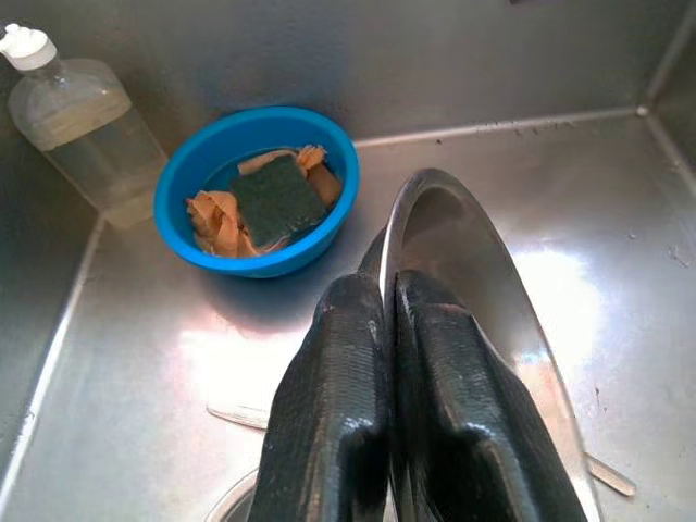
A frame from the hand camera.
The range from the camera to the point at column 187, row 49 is 33.3 cm.
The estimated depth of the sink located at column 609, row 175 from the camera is 37.0 cm.
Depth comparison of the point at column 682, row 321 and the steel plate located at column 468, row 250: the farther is the point at column 682, row 321.
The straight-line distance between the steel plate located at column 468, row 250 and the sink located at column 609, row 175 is 24.7 cm.
